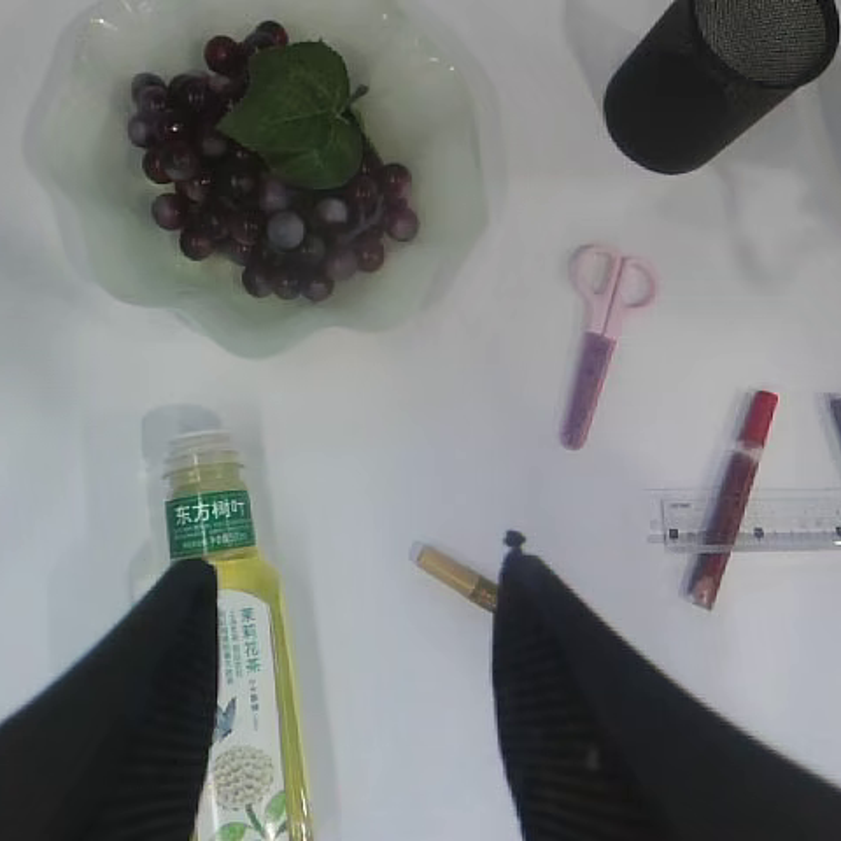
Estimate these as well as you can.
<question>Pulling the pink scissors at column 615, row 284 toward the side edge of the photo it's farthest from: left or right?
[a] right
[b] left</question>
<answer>b</answer>
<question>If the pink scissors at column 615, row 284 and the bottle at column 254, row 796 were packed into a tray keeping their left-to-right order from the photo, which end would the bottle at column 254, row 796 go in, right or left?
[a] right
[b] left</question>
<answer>b</answer>
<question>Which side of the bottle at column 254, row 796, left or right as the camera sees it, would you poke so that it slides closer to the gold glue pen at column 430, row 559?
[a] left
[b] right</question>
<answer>a</answer>
